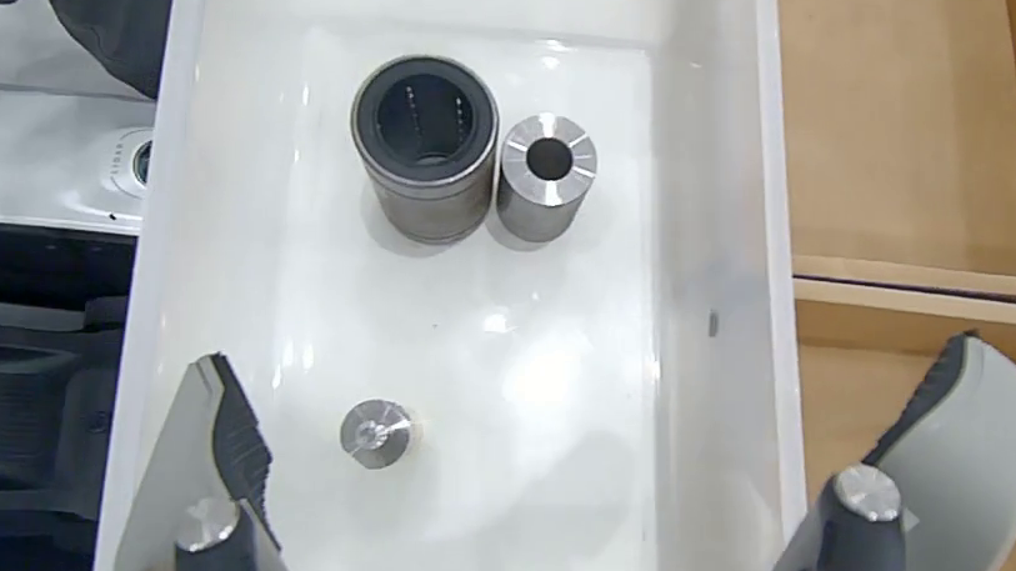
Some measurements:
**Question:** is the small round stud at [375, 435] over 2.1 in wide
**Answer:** no

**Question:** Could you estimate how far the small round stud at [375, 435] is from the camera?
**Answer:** 8.3 in

